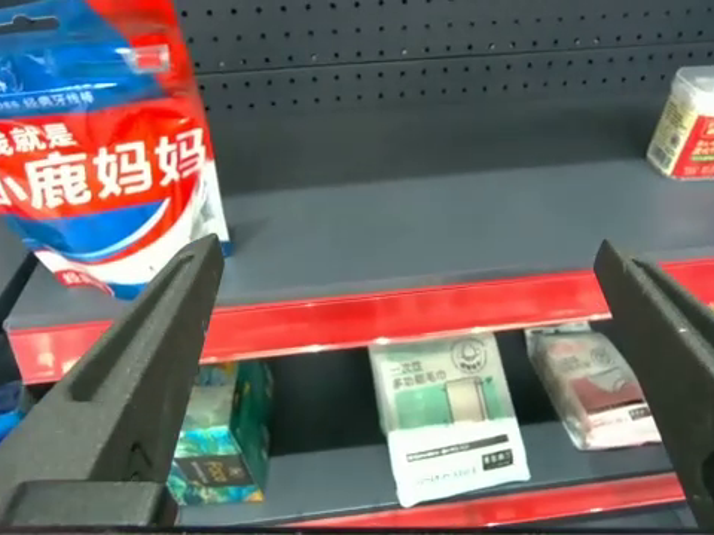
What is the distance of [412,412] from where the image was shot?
66.3 cm

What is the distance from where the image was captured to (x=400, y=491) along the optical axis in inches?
24.88

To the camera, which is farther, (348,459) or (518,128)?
(348,459)

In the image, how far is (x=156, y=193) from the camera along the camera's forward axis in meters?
0.325

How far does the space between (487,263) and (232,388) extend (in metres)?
0.352

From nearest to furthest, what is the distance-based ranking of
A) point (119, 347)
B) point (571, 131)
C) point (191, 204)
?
point (119, 347)
point (191, 204)
point (571, 131)

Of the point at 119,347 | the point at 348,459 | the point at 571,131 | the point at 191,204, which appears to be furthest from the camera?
the point at 348,459

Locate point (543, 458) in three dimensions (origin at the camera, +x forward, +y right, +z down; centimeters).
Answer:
(67.9, 26.4, 27.1)

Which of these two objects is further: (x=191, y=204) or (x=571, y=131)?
(x=571, y=131)

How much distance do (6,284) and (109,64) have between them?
21.8 cm

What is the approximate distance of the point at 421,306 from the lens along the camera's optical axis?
1.190 ft

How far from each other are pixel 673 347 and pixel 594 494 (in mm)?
688

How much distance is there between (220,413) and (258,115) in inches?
13.73

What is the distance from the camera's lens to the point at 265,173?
488 mm

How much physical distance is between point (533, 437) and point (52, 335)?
2.032 feet

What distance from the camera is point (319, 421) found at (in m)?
0.750

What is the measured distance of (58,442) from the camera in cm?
7.3

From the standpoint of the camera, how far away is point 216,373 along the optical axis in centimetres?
59.2

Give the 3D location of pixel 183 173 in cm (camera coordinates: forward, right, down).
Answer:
(32.7, -11.3, -6.2)

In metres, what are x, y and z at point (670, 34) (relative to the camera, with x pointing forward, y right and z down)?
(0.571, 0.373, -0.277)

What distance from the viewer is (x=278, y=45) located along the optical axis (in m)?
0.551

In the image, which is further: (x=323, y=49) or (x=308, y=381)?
(x=308, y=381)

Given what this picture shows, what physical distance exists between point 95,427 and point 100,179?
283mm
